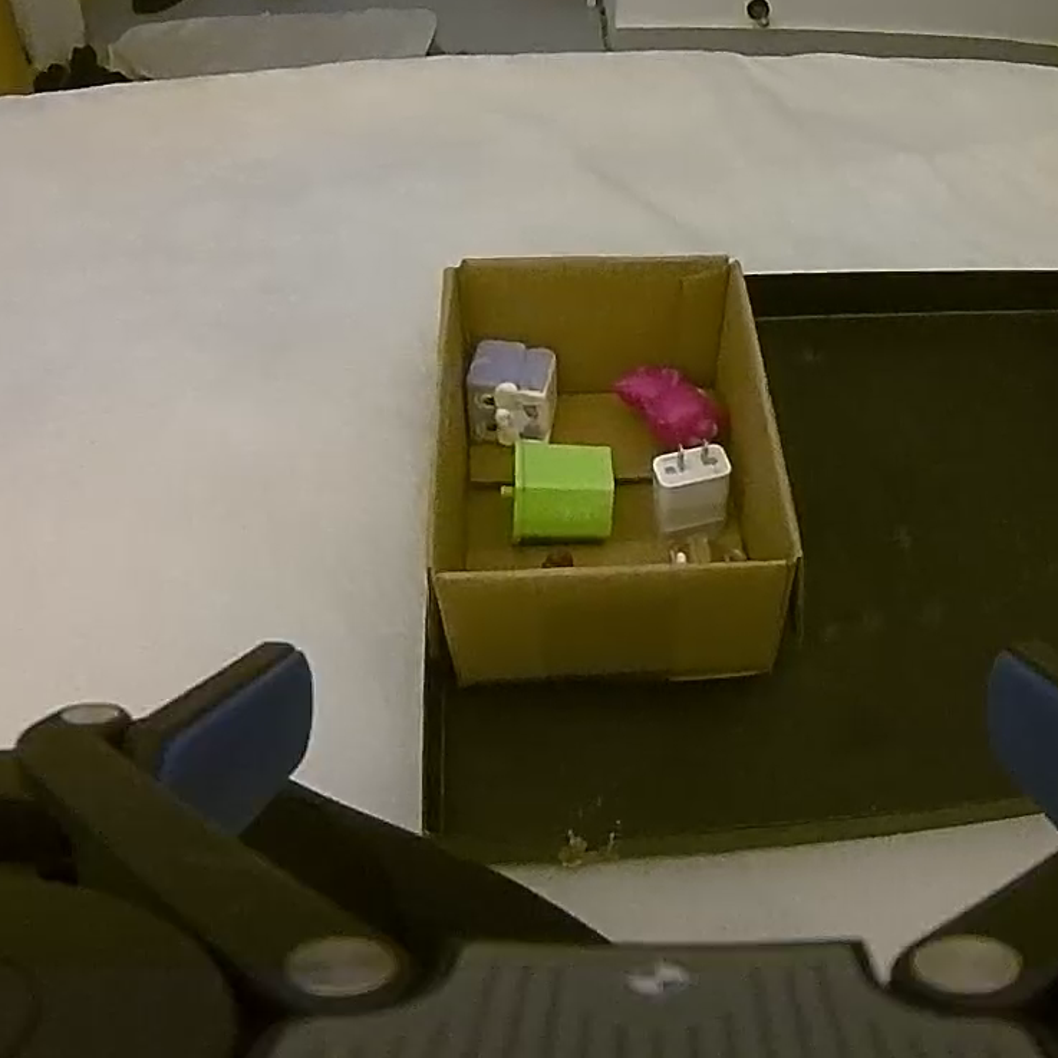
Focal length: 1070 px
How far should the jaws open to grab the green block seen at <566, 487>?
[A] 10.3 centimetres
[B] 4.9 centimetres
B
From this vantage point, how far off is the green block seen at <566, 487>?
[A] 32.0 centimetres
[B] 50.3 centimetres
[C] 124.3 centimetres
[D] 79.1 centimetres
B
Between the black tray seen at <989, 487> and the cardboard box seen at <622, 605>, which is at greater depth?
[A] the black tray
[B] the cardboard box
A
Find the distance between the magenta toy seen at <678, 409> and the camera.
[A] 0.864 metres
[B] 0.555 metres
B
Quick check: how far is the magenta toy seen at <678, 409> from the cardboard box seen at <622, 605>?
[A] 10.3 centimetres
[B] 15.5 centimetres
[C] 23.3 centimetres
B
